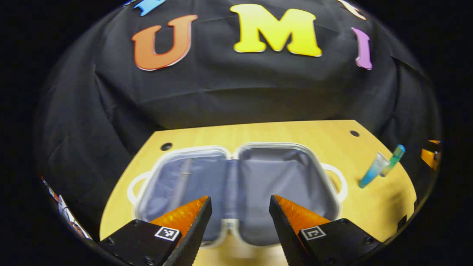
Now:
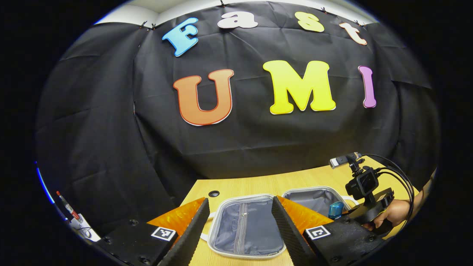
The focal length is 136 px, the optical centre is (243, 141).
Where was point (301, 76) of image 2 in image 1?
[278, 19]
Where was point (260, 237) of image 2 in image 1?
hidden
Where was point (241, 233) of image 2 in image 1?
[177, 200]
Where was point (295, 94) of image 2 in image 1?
[268, 34]
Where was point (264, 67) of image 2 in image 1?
[232, 8]
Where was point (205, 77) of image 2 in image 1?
[165, 25]
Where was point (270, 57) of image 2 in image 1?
[242, 1]
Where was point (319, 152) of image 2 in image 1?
[297, 104]
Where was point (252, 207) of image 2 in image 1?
[197, 165]
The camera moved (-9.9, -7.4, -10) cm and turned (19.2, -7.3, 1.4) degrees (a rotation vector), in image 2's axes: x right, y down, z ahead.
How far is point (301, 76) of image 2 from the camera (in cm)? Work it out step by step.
In image 1: (278, 19)
Lens distortion: too large to triangulate
Depth by eye ≈ 51.2 cm
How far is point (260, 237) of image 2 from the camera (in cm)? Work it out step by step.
In image 1: hidden, so can't triangulate
Depth by eye ≈ 27.2 cm
